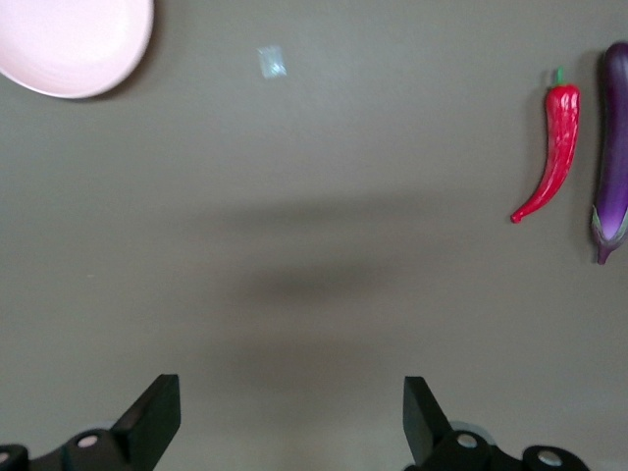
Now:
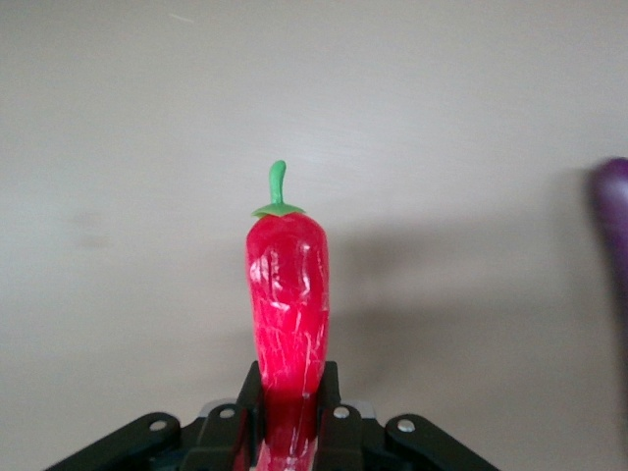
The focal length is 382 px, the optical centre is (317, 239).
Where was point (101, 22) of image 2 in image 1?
out of view
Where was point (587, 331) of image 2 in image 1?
[588, 152]
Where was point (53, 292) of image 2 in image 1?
[253, 106]
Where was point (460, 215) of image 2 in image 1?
[529, 72]
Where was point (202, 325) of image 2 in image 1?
[356, 134]
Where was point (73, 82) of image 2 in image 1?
out of view
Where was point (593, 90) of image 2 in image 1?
out of view
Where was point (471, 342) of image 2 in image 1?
[521, 155]
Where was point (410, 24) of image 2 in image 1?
out of view
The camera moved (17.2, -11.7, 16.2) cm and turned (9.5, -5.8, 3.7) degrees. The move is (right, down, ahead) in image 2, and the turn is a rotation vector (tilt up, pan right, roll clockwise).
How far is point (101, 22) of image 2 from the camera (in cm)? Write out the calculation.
Same point in image 1: out of view, so can't triangulate
Depth by eye ≈ 26.8 cm
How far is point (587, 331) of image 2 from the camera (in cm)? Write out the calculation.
Same point in image 1: (588, 152)
Lens distortion: small
With the camera's turn undone = (588, 152) rotated by (-9.5, 5.8, -3.7) degrees = (637, 193)
Shift in y = 193 - 331 = -138 px
Pixels from centre = 193 - 239 = -46 px
Depth = (focal length · move down - pixels from centre · move ahead) / shift = (382 · (-11.7) - (-46) · 16.2) / (-138) = (-4469.4 - (-745.2)) / (-138) = -3724.2 / (-138) = 27.0 cm
